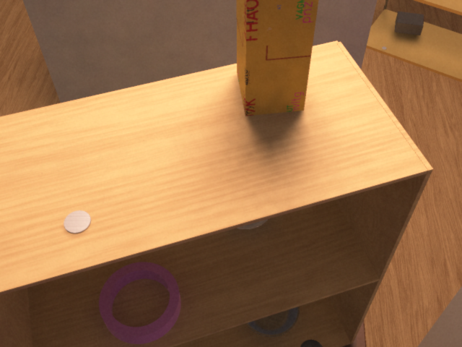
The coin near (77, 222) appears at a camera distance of 47.8cm.
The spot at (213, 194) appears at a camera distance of 49.7cm.
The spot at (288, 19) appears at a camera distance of 47.0cm.
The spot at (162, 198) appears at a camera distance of 49.6cm.
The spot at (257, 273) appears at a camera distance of 69.8cm.
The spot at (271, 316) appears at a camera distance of 89.6cm.
